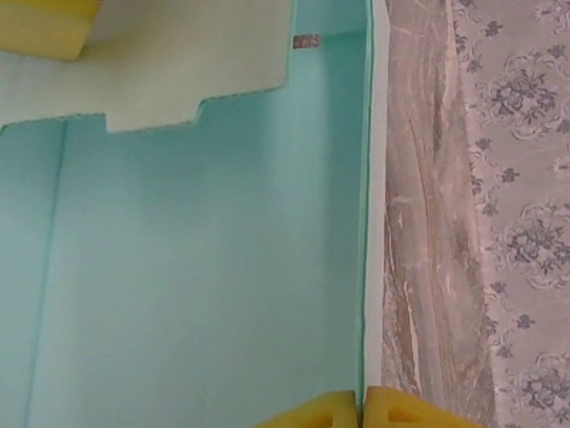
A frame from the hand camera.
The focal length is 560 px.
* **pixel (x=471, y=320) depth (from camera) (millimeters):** 377
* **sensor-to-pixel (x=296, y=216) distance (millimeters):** 138
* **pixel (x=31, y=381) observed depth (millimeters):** 160
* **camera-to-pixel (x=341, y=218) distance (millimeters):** 133
